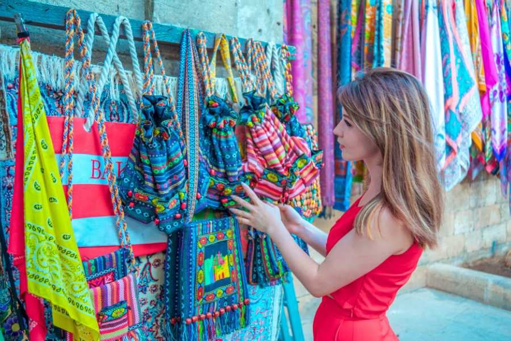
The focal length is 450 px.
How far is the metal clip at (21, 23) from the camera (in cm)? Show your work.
Endpoints: (18, 12), (22, 33)
Physical size ≈ 5.7 cm
Size in pixels = √((22 − 18)² + (33 − 12)²) = 21 px
Distance = focal length × physical size ÷ size in pixels = 450 × 5.7 ÷ 21 = 122.1 cm
